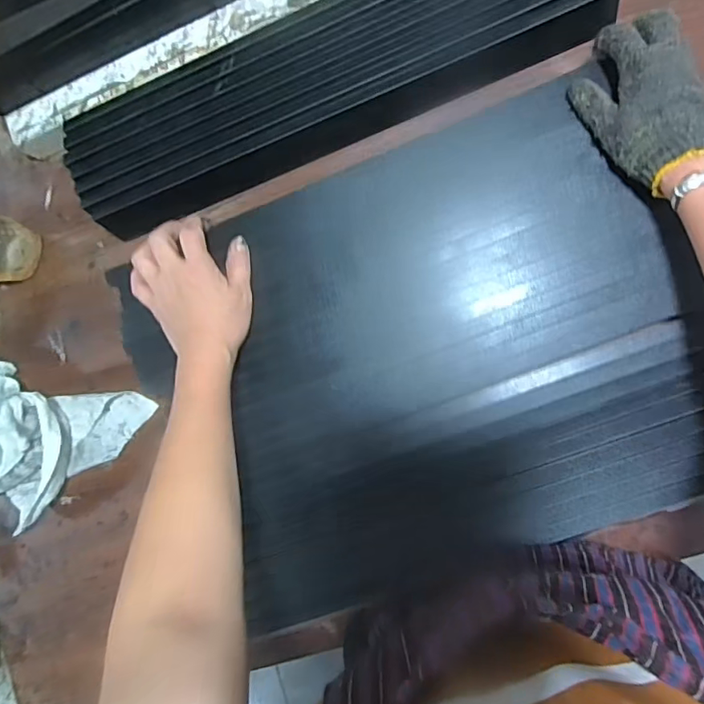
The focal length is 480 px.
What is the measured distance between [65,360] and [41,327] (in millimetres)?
46

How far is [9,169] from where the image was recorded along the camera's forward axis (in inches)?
23.75

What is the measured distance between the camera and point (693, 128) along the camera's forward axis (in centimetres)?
34.9

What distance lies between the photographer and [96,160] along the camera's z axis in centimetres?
53.1

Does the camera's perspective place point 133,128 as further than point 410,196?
Yes

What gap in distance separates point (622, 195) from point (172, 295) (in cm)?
42.8

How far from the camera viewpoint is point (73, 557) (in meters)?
0.61

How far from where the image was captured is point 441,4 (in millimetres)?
442

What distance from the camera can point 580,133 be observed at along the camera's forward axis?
0.41m

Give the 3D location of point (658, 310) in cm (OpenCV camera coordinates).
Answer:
(28.2, -3.9, 40.6)

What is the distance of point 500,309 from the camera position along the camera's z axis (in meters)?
0.44

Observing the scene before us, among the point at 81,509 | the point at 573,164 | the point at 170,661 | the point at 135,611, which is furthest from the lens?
the point at 81,509

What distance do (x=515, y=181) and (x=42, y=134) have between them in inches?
19.55

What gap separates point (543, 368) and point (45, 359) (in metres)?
0.56

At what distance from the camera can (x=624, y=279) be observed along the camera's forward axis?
16.28 inches

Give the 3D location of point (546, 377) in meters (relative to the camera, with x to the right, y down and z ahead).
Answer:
(0.185, 0.023, 0.433)

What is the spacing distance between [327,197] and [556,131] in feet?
0.74

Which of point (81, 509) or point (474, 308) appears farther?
point (81, 509)

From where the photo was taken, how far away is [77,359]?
603 mm

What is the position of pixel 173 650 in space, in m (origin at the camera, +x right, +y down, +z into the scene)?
(-0.099, 0.171, 0.302)

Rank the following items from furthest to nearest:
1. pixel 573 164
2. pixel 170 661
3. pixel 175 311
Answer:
pixel 175 311, pixel 573 164, pixel 170 661

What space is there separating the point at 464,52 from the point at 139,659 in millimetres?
540

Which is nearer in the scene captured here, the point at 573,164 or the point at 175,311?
the point at 573,164
